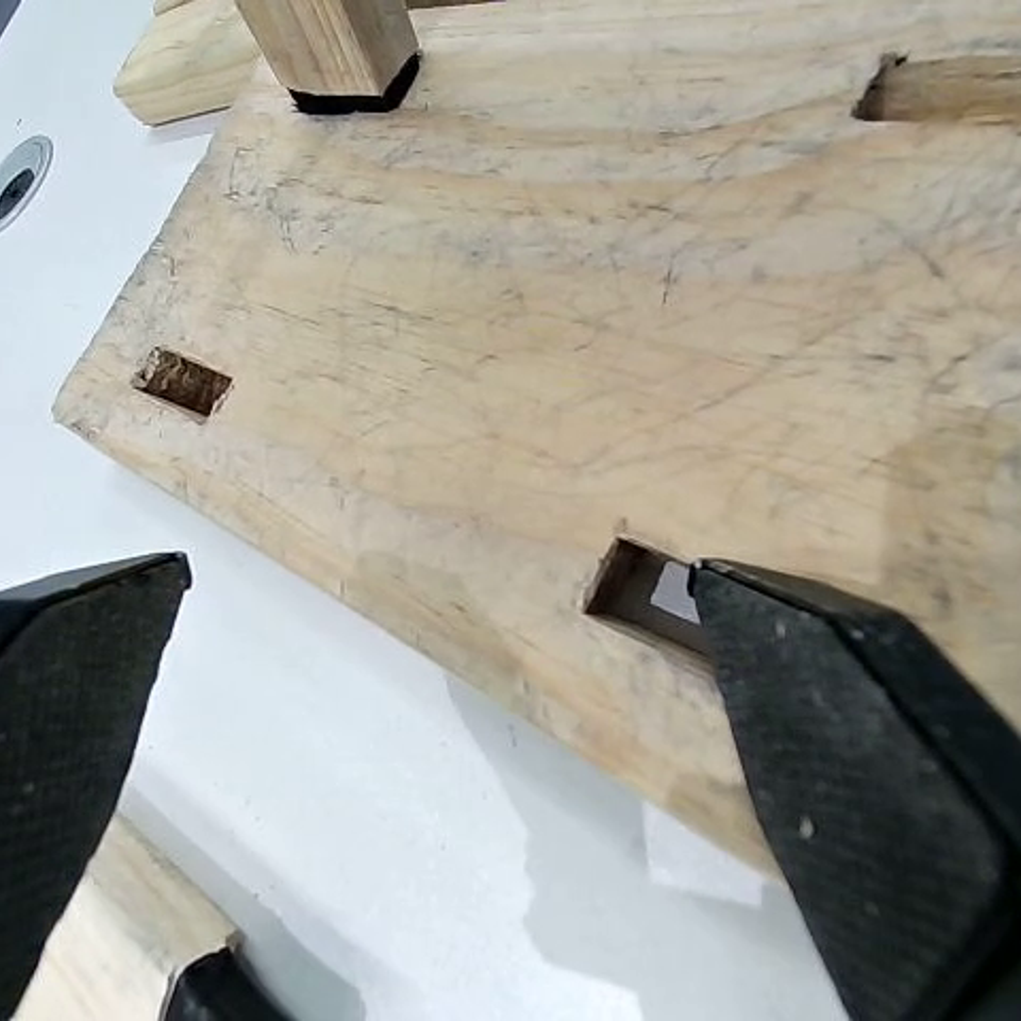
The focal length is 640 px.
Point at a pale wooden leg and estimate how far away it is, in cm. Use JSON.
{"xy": [343, 52], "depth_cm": 15.9}
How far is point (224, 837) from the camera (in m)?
0.147
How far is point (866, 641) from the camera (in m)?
0.063
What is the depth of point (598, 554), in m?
0.106
